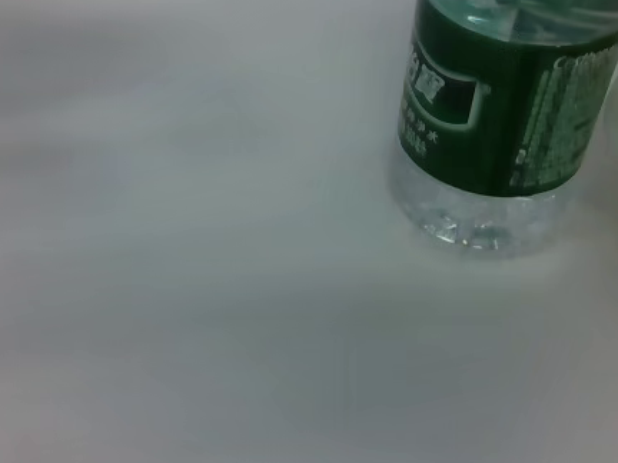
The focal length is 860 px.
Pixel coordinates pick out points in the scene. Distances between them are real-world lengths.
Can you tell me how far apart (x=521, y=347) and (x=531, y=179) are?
5.0cm

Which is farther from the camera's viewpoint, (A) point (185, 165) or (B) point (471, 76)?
(A) point (185, 165)

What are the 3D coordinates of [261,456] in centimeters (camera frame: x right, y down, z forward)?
(-1.2, 5.8, 22.5)

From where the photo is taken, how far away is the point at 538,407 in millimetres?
239

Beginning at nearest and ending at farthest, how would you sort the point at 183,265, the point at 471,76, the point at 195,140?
the point at 471,76, the point at 183,265, the point at 195,140

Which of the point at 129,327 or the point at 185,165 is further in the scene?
the point at 185,165

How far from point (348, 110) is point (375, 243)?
7.0 centimetres

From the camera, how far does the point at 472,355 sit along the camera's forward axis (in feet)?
0.823

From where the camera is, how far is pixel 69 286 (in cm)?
26.2

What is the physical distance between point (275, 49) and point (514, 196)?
0.138 meters

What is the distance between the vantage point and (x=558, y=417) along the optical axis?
0.778ft

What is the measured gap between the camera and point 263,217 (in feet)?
0.938

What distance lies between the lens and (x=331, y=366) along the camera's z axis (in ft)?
0.805

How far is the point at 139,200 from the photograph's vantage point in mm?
289

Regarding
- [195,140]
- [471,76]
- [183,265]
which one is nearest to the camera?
[471,76]

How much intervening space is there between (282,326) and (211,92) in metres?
0.116

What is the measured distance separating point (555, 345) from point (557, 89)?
76mm

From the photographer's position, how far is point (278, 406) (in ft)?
0.772

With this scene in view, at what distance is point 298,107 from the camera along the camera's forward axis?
1.076 feet

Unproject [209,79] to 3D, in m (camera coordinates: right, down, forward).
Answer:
(-0.039, -0.059, 0.338)

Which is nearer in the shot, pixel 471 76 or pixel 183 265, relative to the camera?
pixel 471 76

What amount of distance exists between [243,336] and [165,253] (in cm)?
4.1

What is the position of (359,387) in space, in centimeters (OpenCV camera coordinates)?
(1.4, 4.4, 24.1)
